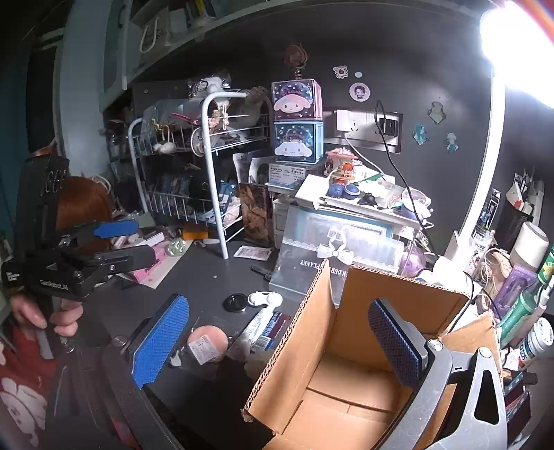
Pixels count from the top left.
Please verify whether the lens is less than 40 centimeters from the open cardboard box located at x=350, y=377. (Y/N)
Y
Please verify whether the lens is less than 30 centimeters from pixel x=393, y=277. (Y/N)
Y
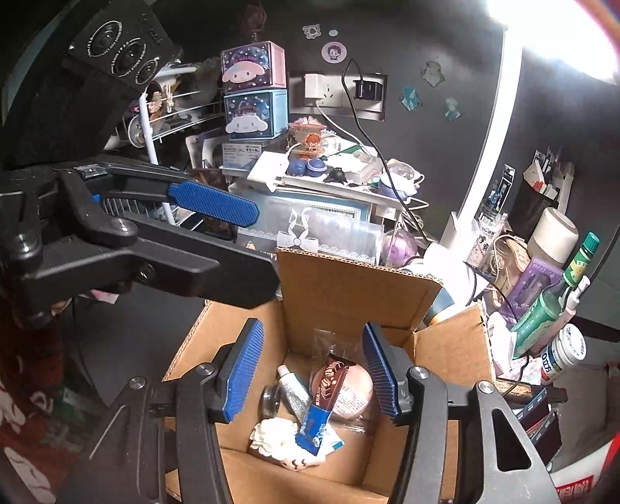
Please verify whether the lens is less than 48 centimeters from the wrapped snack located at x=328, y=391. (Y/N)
Y
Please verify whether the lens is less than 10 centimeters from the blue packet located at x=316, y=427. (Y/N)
N
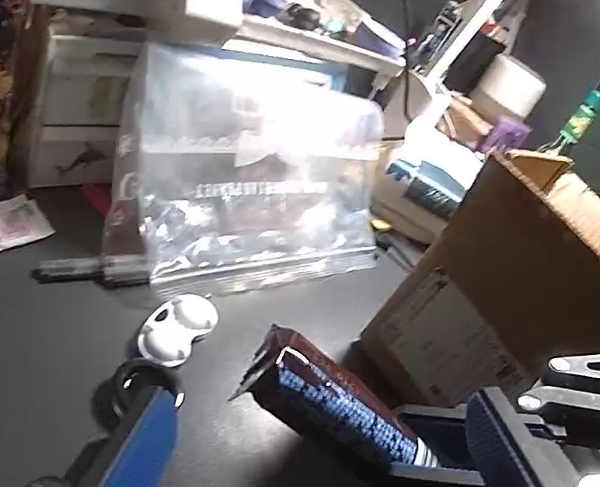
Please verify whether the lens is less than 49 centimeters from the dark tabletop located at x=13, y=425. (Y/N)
Y
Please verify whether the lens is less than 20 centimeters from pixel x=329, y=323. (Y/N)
N
